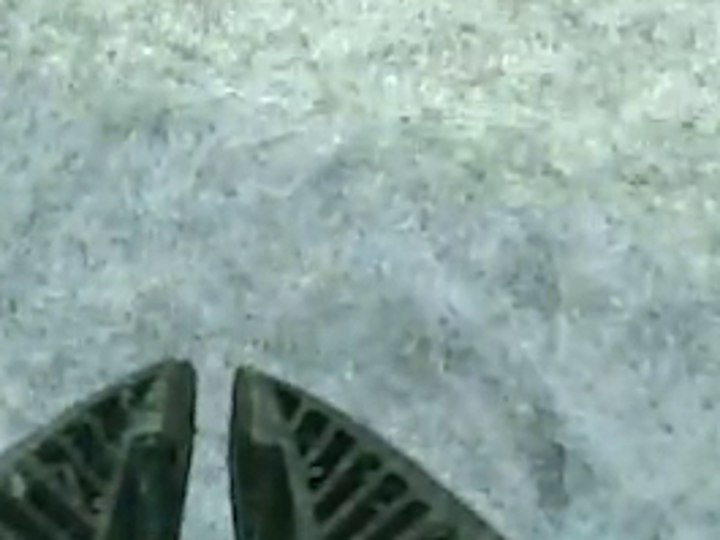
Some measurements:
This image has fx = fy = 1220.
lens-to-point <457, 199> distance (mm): 177
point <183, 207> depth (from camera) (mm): 178
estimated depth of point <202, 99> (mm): 182
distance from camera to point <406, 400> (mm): 169
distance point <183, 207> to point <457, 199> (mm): 40
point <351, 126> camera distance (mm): 181
